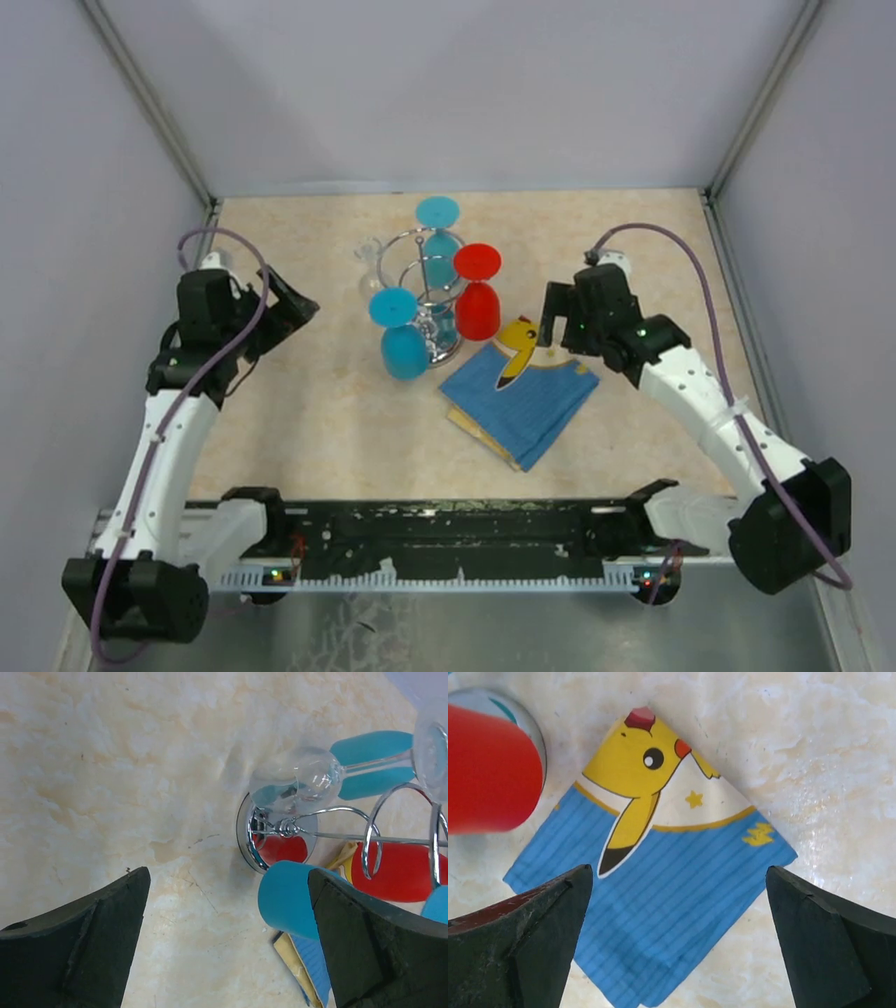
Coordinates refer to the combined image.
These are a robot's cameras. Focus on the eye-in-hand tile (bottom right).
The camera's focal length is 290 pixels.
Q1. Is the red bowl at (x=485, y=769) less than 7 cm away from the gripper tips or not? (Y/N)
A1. N

